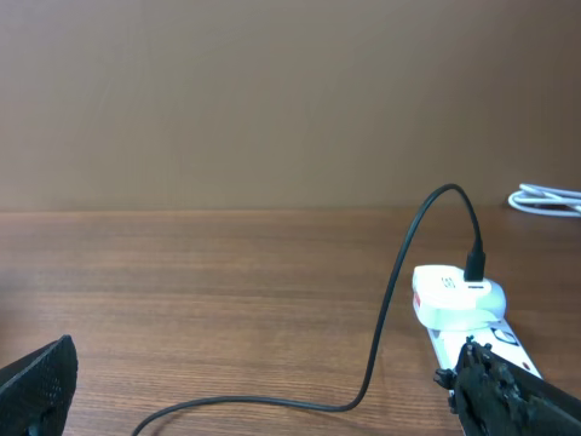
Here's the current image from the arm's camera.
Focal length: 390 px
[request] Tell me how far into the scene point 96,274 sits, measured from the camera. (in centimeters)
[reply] Estimated at 47.0 centimeters.
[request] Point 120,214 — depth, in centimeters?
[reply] Roughly 63.3 centimeters from the viewpoint.
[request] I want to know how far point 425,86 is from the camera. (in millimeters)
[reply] It's about 548 millimeters away.
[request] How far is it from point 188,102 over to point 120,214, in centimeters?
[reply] I'd say 22.0 centimeters.
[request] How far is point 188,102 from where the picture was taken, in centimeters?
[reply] Maybe 56.9 centimeters.
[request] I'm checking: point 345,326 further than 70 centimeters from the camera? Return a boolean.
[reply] False
